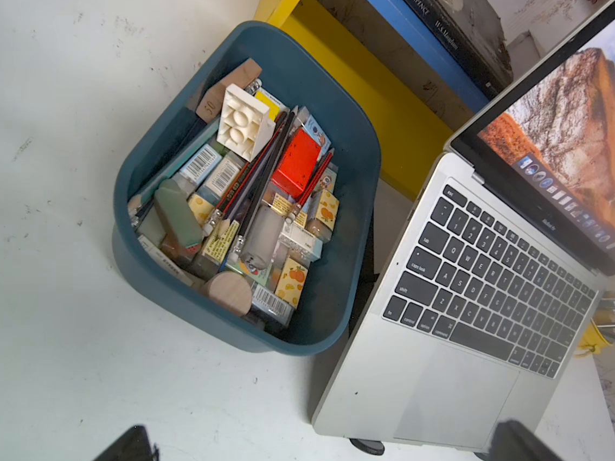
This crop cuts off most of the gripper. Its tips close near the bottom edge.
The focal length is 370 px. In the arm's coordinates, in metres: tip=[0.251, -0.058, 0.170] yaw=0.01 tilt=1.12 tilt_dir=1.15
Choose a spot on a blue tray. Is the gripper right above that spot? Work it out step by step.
Blue tray: pixel (307, 76)
Spot straight below the gripper: (138, 441)
Gap right in the picture: about 0.071 m
Gap up in the picture: about 0.284 m
Picture right, in the arm's axes = (cos(yaw), sin(yaw)) = (cos(0.01), sin(0.01)) = (1.000, 0.010)
Picture up, in the arm's axes = (-sin(yaw), cos(yaw)) = (-0.010, 1.000)
Move = gap right * picture right + gap up * picture up = 0.071 * (1.000, 0.010) + 0.284 * (-0.010, 1.000) = (0.068, 0.285) m
Target = tip + move = (0.251, -0.058) + (0.068, 0.285) = (0.319, 0.227) m
Distance to move = sqrt(0.068^2 + 0.285^2) = 0.293 m
Lined up (within 0.02 m)? 0.293 >= 0.02, so no
